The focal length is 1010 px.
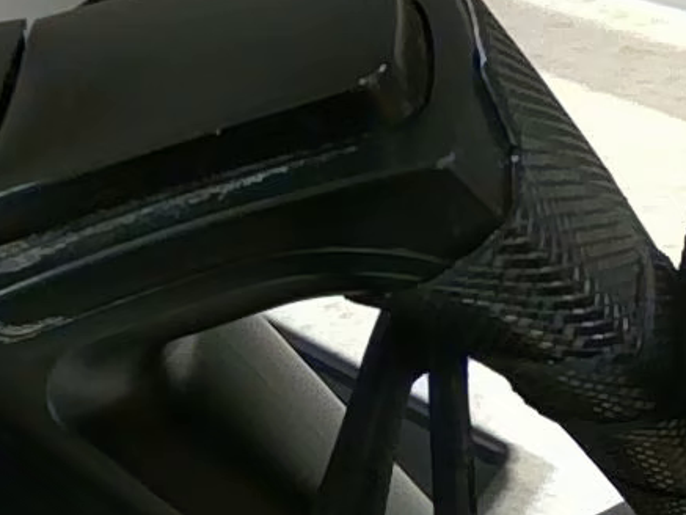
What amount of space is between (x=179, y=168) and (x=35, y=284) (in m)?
0.01

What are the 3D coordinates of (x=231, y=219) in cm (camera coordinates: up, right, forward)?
(0.3, -0.9, 8.6)

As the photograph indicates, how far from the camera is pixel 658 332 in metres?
0.11

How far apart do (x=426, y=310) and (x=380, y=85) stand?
2.2cm

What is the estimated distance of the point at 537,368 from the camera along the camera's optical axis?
10.2 centimetres

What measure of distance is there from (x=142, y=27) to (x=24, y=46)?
0.01 meters

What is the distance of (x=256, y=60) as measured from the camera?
0.09 m

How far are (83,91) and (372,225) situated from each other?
0.095ft

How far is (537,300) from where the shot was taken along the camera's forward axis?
0.10 meters

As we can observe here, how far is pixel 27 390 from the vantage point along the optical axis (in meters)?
0.09

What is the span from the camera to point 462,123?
89 millimetres

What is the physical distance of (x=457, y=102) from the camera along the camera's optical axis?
90mm

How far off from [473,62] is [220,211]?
2.8 centimetres

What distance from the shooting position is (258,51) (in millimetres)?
94

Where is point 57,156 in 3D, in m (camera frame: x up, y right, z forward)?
(0.008, -0.023, 0.088)

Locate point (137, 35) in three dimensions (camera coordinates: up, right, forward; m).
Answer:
(0.021, -0.019, 0.101)

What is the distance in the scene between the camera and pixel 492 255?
0.09 meters
